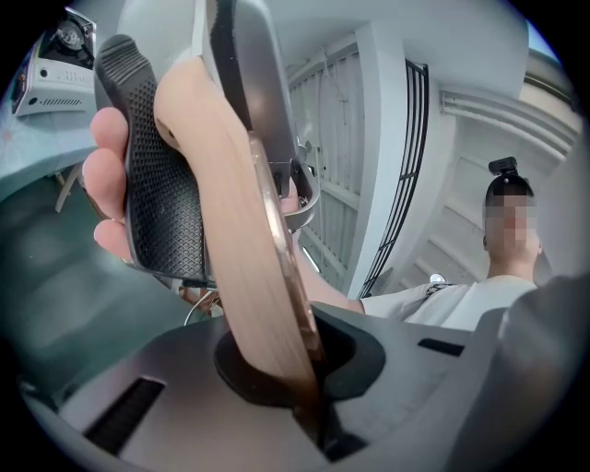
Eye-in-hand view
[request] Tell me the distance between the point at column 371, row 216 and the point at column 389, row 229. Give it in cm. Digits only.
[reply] 107
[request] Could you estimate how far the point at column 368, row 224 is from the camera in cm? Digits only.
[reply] 164
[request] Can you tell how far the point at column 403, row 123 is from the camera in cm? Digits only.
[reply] 93
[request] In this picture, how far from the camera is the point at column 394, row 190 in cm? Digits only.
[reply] 144
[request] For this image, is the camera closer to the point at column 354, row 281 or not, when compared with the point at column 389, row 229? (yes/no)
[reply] No
